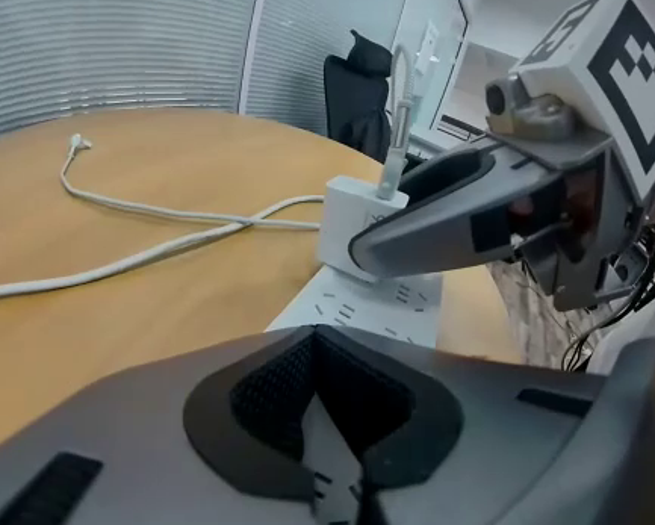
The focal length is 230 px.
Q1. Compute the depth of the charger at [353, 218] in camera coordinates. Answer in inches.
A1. Estimated at 5.3 in.

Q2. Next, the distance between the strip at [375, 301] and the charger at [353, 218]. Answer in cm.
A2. 5.8 cm or so.

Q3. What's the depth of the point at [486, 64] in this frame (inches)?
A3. About 82.9 in.

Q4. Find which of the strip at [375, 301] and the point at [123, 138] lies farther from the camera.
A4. The point at [123, 138] lies farther out.

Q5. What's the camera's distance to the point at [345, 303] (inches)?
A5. The depth is 5.7 in.

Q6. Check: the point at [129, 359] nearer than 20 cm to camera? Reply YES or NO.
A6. YES

